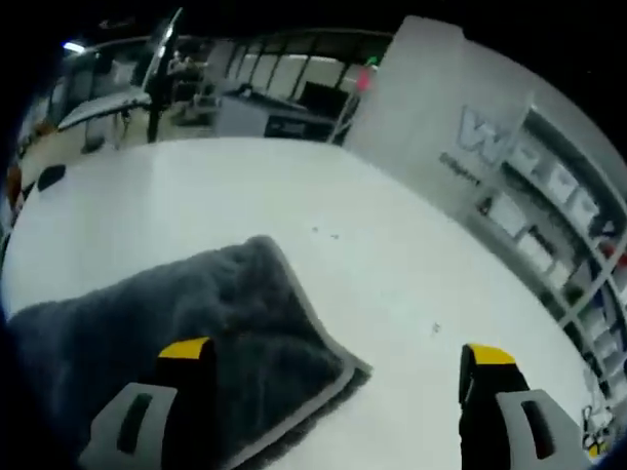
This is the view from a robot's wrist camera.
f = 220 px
The actual distance between the towel at pixel 185,319 and the table at pixel 400,288 is close to 11 inches.
The photo places point 235,139 at a depth of 24 inches.
The towel at pixel 185,319 sits 5 inches from the camera.
Between point 341,92 and the table at pixel 400,288, the one lying at greater depth is point 341,92.
In this photo, of point 423,114 and point 315,196, the more distant one is point 423,114.
The estimated depth of point 399,185 from the camera is 30 inches.
Looking through the camera, point 204,118 is about 102 inches away.
The depth of point 281,118 is 74 inches.
